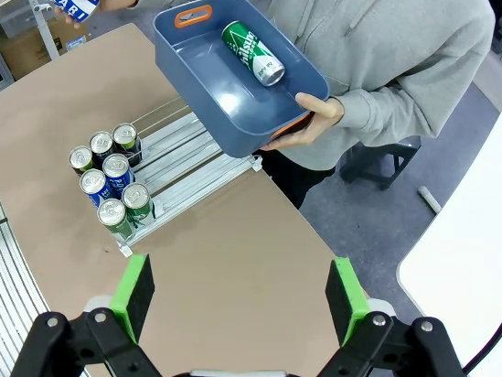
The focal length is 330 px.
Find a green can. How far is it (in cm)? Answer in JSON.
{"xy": [238, 37], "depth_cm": 56.8}
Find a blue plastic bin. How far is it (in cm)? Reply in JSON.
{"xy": [244, 113], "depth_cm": 57.0}
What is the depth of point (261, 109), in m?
0.58
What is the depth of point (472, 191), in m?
0.85
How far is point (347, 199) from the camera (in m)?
1.79
